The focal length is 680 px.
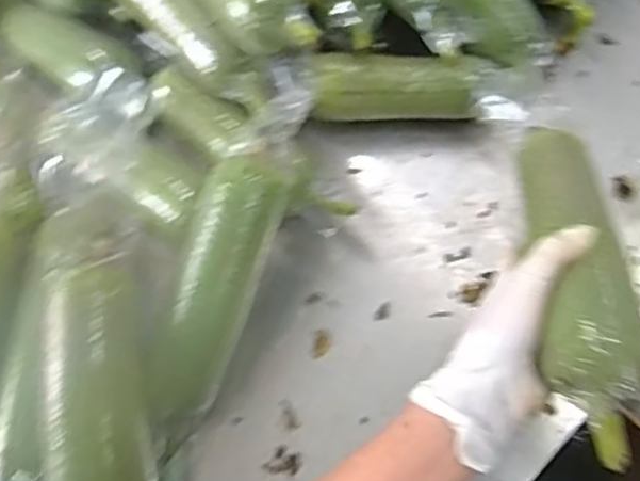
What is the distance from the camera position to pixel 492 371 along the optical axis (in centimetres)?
36.2

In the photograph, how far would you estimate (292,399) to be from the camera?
1.862 ft

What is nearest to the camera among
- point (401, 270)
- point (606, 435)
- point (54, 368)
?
point (606, 435)

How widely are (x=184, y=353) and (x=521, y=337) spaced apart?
0.898ft

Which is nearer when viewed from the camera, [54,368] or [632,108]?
[54,368]

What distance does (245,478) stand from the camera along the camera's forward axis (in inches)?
21.70

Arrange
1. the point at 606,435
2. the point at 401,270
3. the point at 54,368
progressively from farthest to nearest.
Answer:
the point at 401,270 → the point at 54,368 → the point at 606,435

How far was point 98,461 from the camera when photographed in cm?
51.3

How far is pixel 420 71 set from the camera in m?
0.589

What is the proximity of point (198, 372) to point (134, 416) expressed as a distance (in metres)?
0.052

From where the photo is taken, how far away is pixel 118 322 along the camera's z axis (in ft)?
1.727

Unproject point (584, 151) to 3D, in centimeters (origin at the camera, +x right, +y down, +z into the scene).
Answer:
(18.6, -6.2, 45.3)

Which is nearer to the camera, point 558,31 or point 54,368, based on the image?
point 54,368

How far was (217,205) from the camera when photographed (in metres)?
0.538

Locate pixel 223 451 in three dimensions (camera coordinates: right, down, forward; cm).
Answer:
(-7.2, 16.6, 56.5)

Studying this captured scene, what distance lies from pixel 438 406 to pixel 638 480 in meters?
0.990

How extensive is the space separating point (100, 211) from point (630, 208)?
17.09 inches

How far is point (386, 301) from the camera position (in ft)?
1.894

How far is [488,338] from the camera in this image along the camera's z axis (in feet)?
1.204

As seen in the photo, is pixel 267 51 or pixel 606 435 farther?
pixel 267 51

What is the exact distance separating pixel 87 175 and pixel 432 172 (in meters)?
0.288

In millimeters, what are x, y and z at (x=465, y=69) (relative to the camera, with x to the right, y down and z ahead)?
(128, -149, 579)
